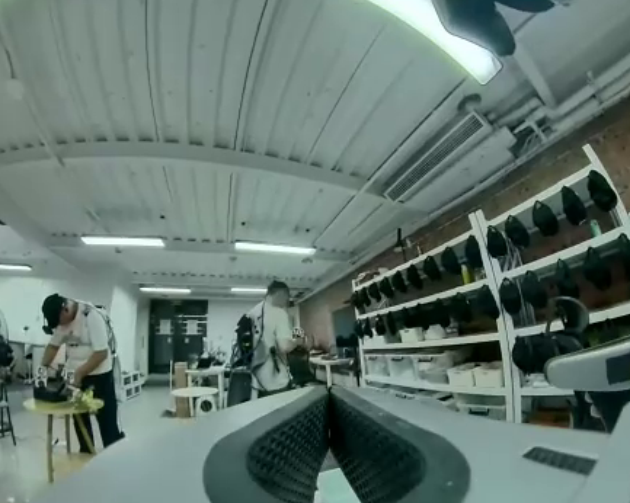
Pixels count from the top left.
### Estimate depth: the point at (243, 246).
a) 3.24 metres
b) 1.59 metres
a) 3.24 metres

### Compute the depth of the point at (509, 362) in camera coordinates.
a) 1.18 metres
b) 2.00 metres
a) 1.18 metres

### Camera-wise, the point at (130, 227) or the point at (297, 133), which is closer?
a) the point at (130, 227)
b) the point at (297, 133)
b) the point at (297, 133)

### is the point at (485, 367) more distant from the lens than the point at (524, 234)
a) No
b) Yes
b) Yes

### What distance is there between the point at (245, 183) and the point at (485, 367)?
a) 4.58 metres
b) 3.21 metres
b) 3.21 metres

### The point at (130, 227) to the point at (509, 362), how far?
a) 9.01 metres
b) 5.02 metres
b) 5.02 metres

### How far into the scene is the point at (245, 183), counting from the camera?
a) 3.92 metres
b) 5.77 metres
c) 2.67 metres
c) 2.67 metres

